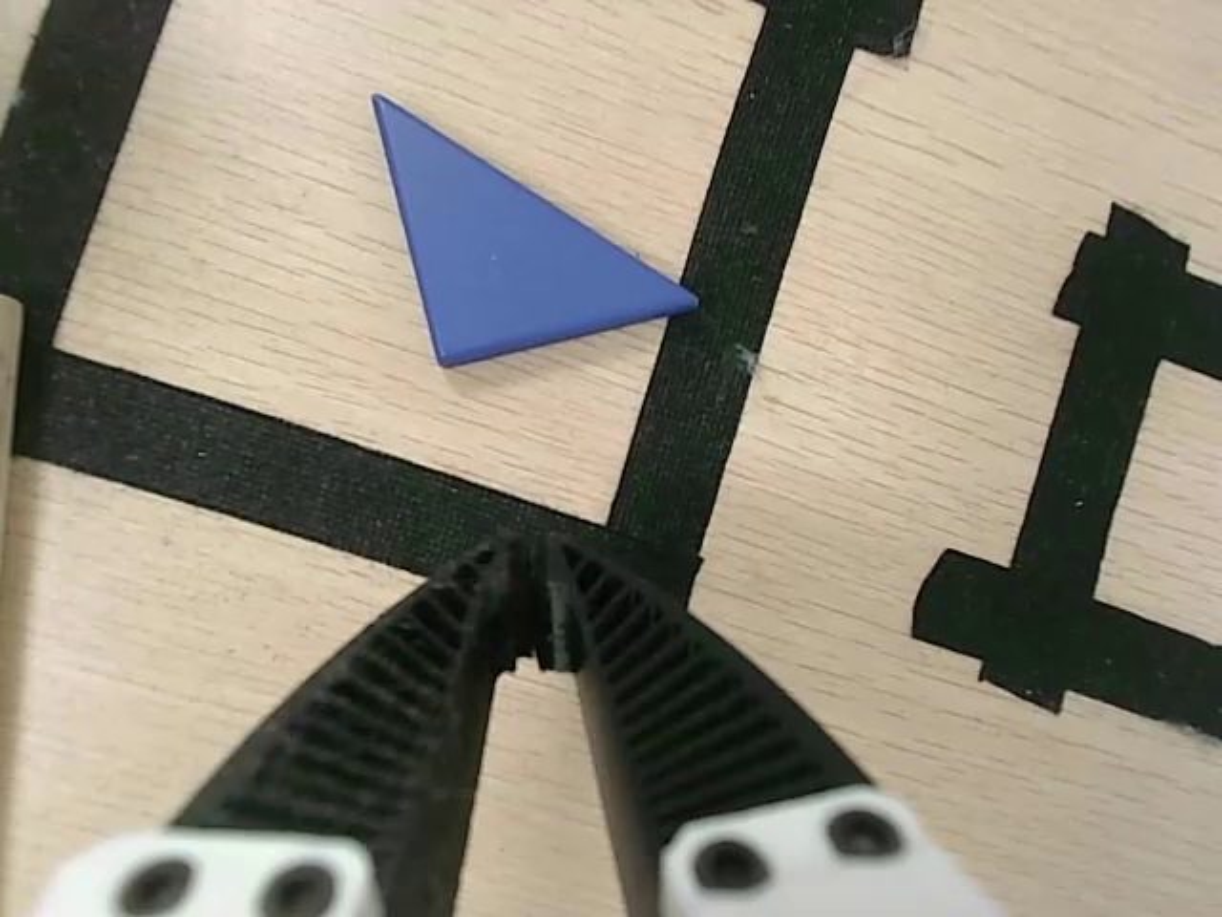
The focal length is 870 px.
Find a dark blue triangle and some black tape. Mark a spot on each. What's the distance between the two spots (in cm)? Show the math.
Dark blue triangle: pixel (505, 256), depth ≈ 15.0 cm
Black tape: pixel (736, 289), depth ≈ 16.4 cm
Difference across the image ≈ 4.2 cm
Depth difference = 16.4 − 15.0 = 1.4 cm
Distance = √(difference across the image² + depth difference²) = √(4.2² + 1.4²) = 4.4 cm
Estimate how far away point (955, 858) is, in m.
0.167
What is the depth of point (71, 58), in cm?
15.0
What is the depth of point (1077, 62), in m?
0.174
